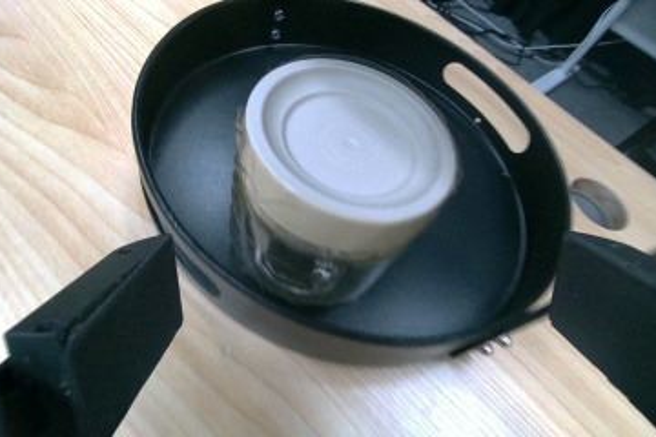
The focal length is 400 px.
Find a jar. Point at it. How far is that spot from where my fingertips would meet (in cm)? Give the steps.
Where the fingertips would meet: at (358, 241), depth ~ 11.2 cm
Jar: at (345, 170), depth ~ 13.9 cm
Forward = object depth - fingertip depth = 13.9 - 11.2 = 2.7 cm
Right of the fingertips ~ -0.3 cm
Down from the fingertips ~ -2.3 cm
Straight-line distance = sqrt(forward**2 + right**2 + down**2) = sqrt(2.7**2 + (-0.3)**2 + (-2.3)**2) = 3.6 cm
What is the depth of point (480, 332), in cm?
17.0
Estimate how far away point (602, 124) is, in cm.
155.3
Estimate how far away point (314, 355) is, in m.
0.183
